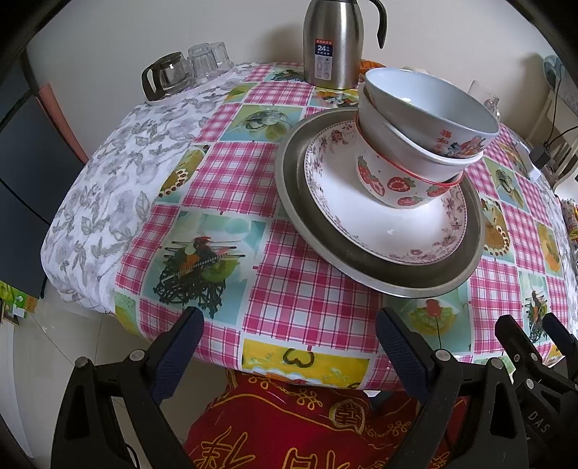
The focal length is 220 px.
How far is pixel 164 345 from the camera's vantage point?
73mm

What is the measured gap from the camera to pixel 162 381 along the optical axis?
61 mm

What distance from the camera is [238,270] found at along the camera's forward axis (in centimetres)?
21.1

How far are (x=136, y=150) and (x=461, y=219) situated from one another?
525mm

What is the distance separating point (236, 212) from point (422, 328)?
234 mm

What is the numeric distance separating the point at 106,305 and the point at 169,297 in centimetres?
11.9

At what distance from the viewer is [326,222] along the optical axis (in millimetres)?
167

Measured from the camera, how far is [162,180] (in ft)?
0.919

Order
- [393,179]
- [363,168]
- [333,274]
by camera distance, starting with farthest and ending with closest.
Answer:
[333,274]
[363,168]
[393,179]

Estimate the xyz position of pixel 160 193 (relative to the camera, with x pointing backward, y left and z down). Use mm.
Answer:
(-268, 178, -76)

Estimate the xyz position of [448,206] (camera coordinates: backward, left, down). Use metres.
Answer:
(-0.198, -0.178, -0.047)

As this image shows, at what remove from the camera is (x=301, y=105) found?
343 mm

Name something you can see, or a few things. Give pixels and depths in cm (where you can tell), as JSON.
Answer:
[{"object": "grey metal plate", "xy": [451, 267], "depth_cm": 15.4}, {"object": "plain white bowl", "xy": [408, 152], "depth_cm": 12.3}, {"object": "glass pot", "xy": [166, 76]}, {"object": "floral white plate", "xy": [379, 217], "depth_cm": 19.8}, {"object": "strawberry bowl", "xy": [393, 184], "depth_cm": 16.0}, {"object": "light blue bowl", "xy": [426, 105], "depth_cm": 14.6}]

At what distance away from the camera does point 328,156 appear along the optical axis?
0.219 meters

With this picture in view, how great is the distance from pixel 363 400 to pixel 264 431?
0.146 meters

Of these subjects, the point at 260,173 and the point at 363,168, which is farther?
the point at 260,173

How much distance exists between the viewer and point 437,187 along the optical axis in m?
0.141

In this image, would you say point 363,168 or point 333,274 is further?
point 333,274
